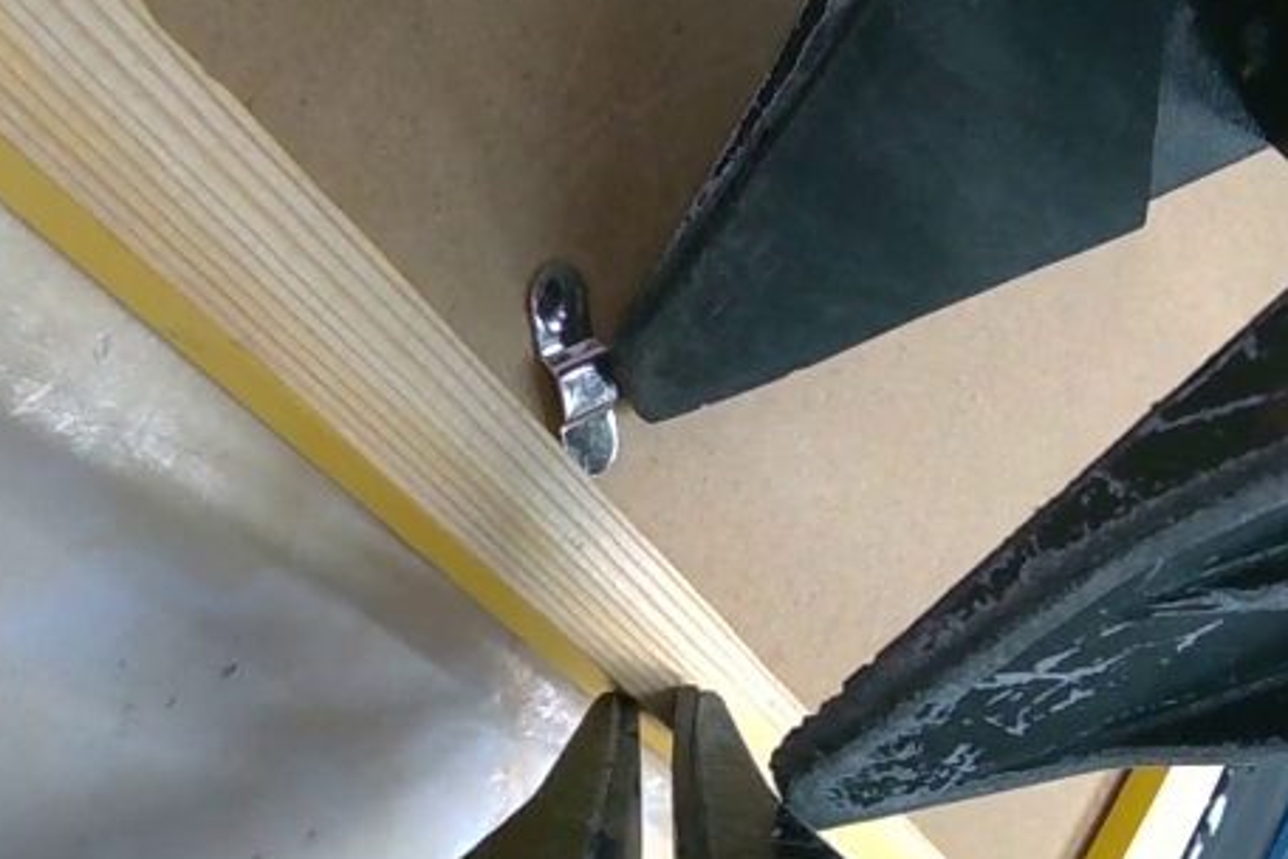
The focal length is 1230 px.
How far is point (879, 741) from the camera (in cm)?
9.5
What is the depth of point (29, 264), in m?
0.104
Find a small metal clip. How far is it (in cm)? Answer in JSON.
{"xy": [571, 354], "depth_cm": 13.6}
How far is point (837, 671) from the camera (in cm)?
18.9
